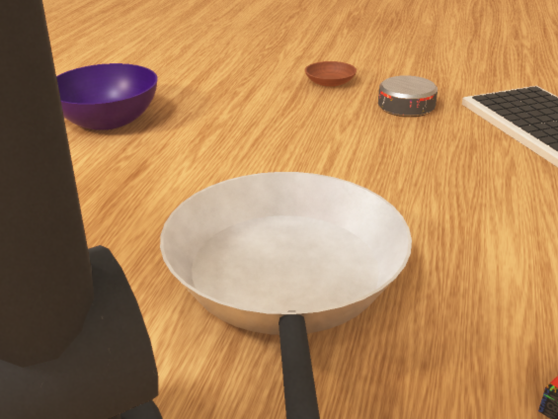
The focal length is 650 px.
the pan at <287, 268> z-depth (millimetres): 646
the bowl at <106, 89> vs pixel <308, 280> farther: bowl at <106, 89>
depth at the can at <407, 96> (millimetres): 942
camera-to-pixel <352, 209> distance (millimetres): 702
pixel <3, 15> distance from viewpoint (millimetres): 246
depth at pixel <65, 103> (millimetres): 871
distance from pixel <352, 209> to the can at <407, 96> (millimetres): 309
